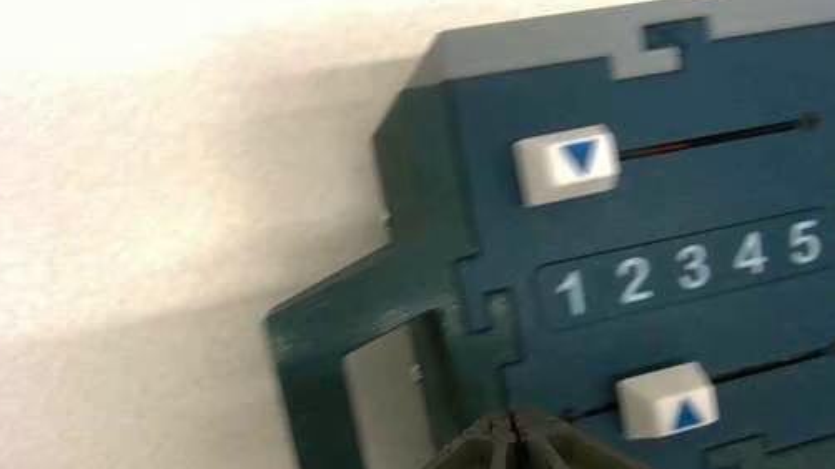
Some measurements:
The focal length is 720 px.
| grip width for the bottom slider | 0.6 inches. |
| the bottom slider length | 0.8 inches. |
